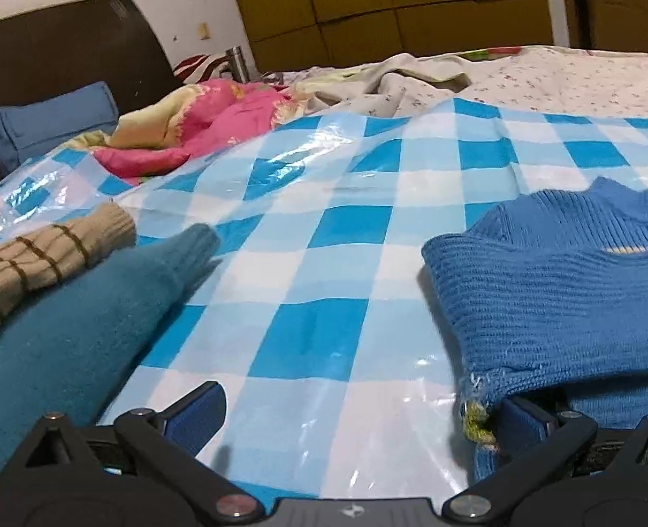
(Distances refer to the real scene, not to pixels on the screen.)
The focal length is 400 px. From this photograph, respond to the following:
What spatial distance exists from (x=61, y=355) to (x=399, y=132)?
1.218ft

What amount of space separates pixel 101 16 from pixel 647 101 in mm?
1471

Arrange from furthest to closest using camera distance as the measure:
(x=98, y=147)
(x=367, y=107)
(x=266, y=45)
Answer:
(x=266, y=45) → (x=98, y=147) → (x=367, y=107)

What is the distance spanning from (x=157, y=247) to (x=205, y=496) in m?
0.23

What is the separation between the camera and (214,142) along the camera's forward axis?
0.65 metres

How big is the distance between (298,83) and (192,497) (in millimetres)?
1103

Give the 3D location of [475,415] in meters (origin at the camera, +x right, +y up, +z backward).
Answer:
(0.054, -0.054, -0.129)

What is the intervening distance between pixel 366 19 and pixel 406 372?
7.173 ft

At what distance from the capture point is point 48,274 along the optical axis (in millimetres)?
207

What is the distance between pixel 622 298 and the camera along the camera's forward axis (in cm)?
15.2

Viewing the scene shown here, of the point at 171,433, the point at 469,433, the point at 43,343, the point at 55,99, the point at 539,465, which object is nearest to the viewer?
the point at 539,465

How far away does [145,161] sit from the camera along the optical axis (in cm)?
64.8

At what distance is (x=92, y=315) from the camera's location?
20.7 centimetres

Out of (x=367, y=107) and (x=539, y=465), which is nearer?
(x=539, y=465)

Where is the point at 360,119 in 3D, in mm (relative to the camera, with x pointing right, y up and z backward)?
(43, 178, -471)

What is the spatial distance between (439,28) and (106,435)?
2.25m

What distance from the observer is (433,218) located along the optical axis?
0.926 ft

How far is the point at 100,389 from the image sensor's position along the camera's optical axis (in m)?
0.20

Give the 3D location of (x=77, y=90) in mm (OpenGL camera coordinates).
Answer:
(-646, 460, -826)

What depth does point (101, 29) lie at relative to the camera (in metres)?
0.98

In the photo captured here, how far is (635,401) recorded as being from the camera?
0.11 metres

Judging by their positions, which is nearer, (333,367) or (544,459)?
(544,459)

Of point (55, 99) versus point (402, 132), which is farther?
point (55, 99)
